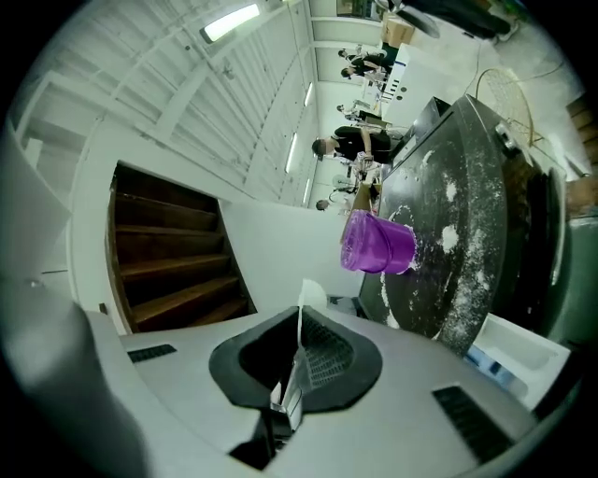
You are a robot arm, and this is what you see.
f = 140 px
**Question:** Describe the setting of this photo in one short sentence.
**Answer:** It is a large, white-walled indoor workspace with strip lights on the ceiling and several people in dark clothing at work.

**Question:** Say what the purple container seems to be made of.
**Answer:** Translucent plastic

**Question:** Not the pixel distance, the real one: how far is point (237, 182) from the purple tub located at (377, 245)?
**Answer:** roughly 2.48 m

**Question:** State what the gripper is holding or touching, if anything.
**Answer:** The gripper seems to be holding a thin, pale, upright piece between its jaws.

